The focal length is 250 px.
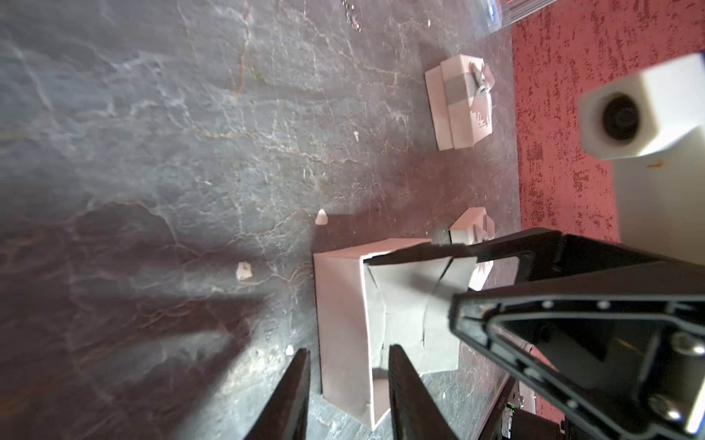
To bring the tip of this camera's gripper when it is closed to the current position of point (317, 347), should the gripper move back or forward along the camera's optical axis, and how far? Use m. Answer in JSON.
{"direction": "forward", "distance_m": 0.035}

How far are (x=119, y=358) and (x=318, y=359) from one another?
8.3 centimetres

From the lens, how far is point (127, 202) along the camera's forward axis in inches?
3.09

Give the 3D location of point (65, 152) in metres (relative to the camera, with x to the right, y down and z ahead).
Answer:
(-0.080, -0.017, 0.069)

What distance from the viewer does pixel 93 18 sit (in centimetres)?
7.5

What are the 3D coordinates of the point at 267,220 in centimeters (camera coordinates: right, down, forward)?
(-3.8, 0.1, 11.3)

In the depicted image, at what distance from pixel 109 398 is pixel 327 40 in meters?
0.176

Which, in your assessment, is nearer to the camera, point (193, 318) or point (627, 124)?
point (193, 318)

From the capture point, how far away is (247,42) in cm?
11.0

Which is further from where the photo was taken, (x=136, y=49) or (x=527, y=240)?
(x=527, y=240)

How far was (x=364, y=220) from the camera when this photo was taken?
164mm

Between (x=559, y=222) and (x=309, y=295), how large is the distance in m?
0.659

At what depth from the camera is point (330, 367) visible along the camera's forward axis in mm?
125

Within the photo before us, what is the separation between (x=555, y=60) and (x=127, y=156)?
80.1 cm

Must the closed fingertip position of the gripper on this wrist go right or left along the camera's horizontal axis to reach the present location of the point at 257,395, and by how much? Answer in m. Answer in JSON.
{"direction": "left", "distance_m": 0.040}

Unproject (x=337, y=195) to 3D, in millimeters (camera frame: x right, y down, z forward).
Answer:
(-7, -13, 147)

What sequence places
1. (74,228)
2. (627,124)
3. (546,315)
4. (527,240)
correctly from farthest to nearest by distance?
(527,240) → (627,124) → (546,315) → (74,228)

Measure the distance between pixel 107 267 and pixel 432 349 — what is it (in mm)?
140

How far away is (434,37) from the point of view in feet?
0.863

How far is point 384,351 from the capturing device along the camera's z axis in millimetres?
129

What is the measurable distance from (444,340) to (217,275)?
0.114m

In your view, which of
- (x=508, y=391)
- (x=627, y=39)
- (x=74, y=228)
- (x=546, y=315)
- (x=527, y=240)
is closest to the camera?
(x=74, y=228)

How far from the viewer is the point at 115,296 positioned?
0.075 meters

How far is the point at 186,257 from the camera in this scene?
8.9cm

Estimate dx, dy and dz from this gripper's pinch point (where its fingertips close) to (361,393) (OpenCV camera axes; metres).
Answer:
(0.005, 0.024, 0.016)

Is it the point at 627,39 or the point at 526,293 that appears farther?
the point at 627,39

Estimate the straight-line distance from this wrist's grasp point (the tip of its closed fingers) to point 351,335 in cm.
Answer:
1.9
